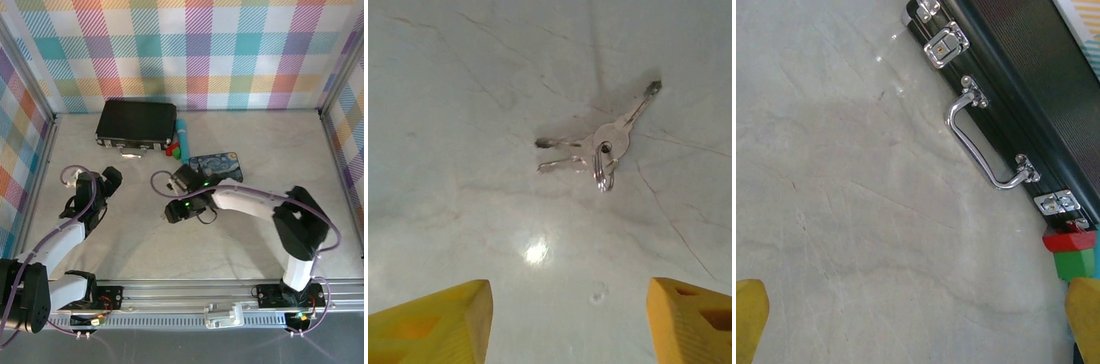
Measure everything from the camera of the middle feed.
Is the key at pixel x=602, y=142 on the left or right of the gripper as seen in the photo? From what I can see, right.
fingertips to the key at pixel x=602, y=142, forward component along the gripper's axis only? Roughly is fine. About 6 cm, forward only.
